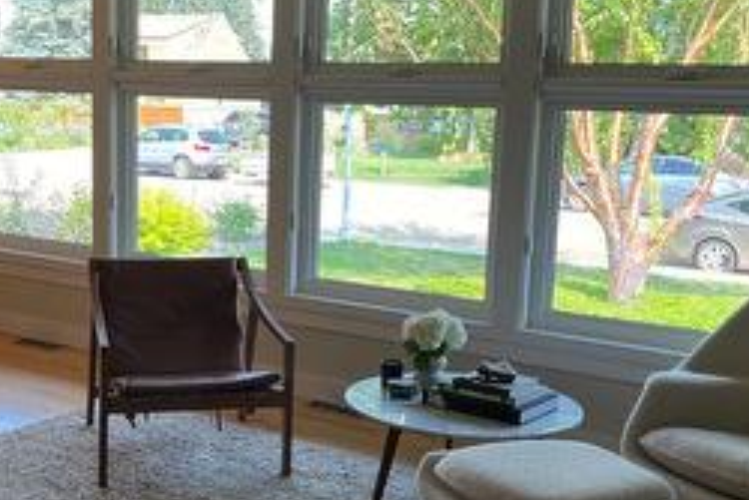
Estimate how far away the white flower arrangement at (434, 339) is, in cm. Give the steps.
Edge pixels: (400, 338), (468, 338)
Real span ≈ 22.8 cm
Span in pixels = 468 − 400 = 68 px
Focal length ≈ 1110 px
Depth = focal length × real span / span in pixels = 1110 × 22.8 / 68 = 372.2 cm
